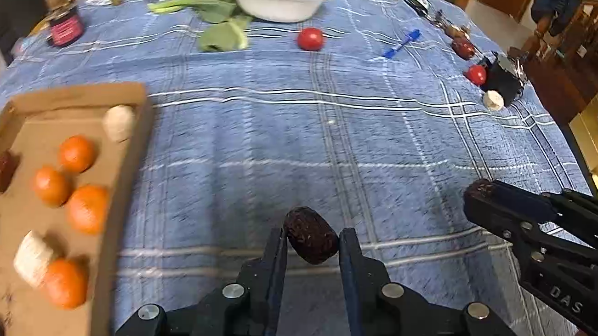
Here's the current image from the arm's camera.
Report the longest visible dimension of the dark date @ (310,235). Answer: 27 mm
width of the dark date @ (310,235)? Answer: 19 mm
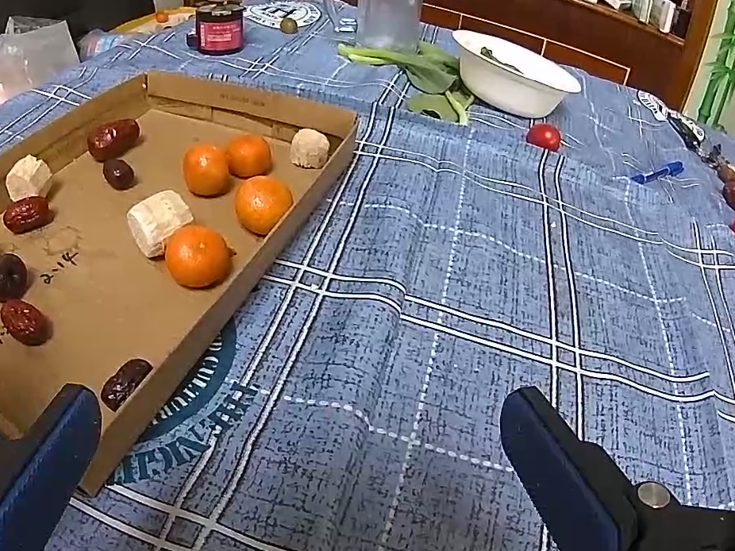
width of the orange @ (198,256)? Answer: 34 mm
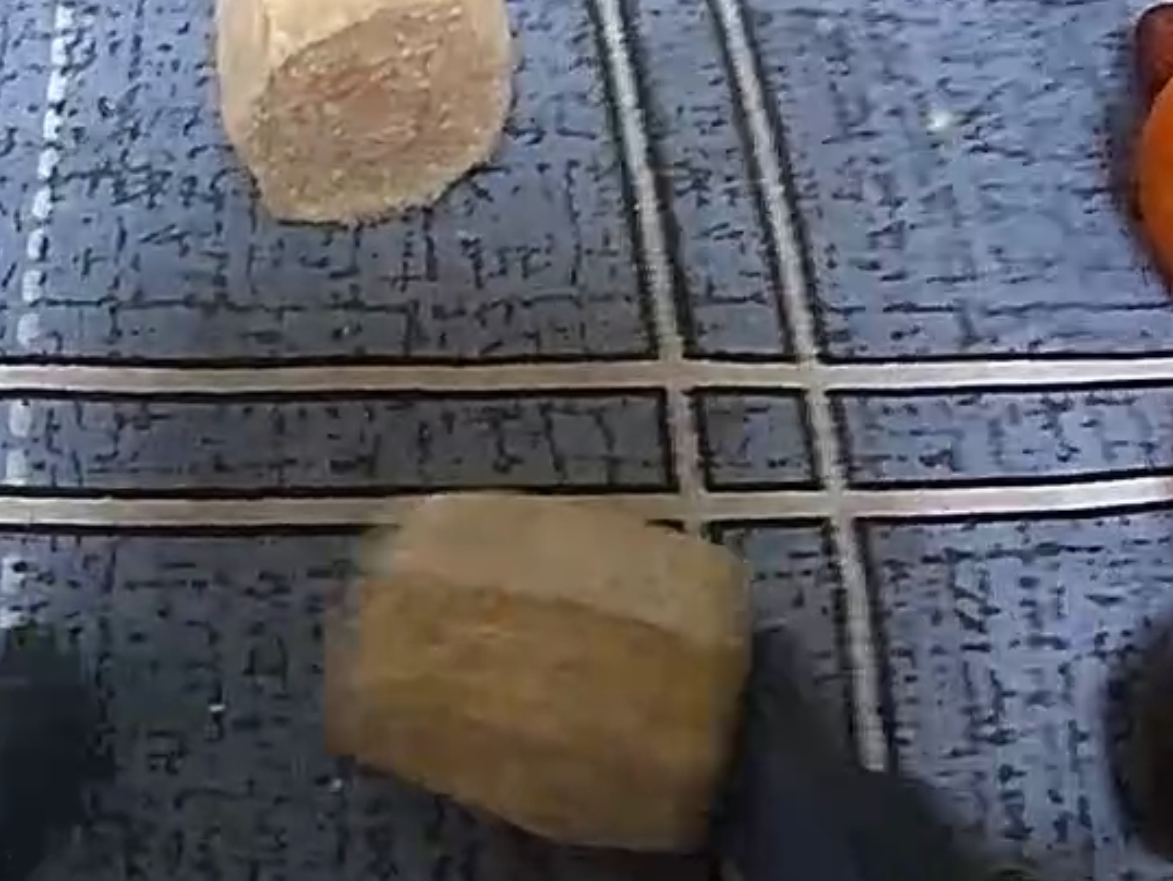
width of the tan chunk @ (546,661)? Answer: 32 mm
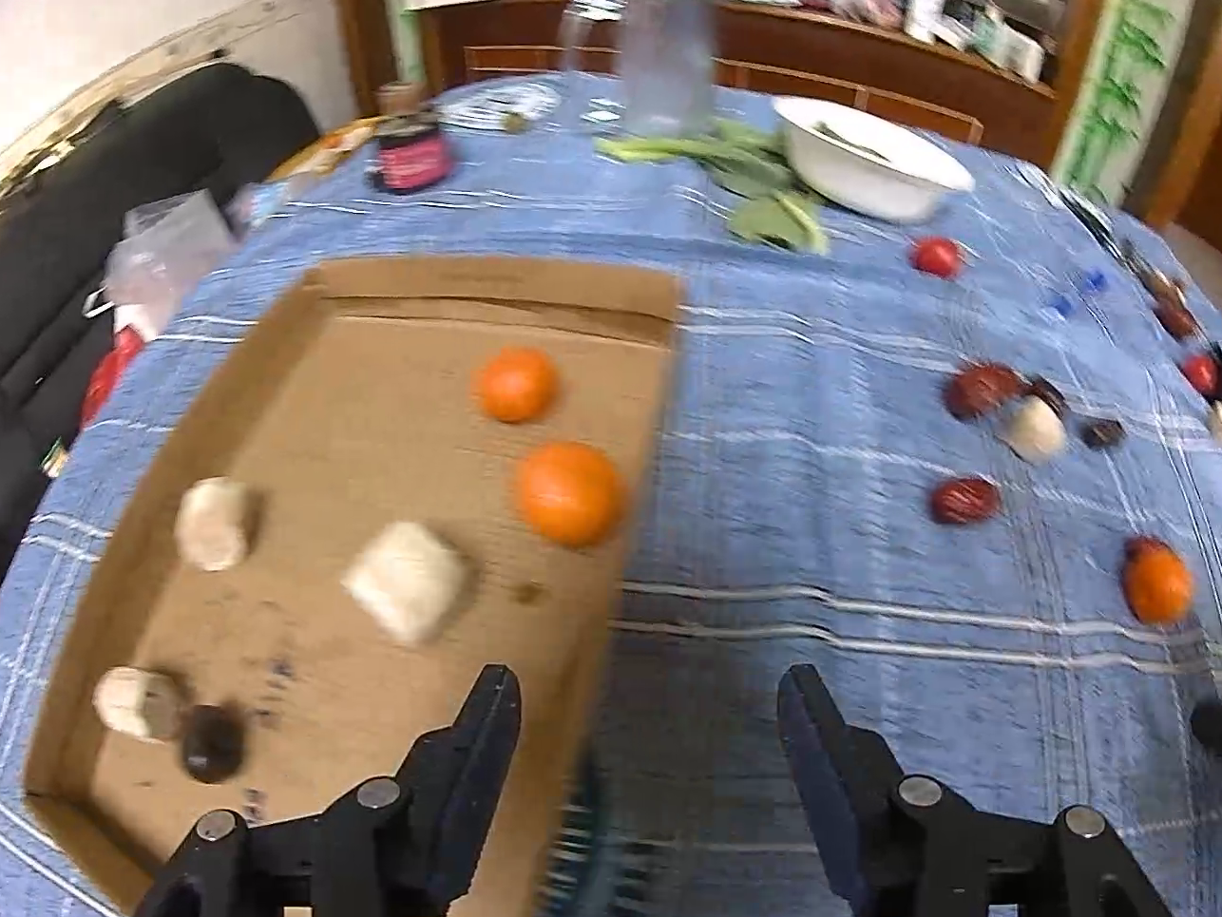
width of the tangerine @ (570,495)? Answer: 36 mm
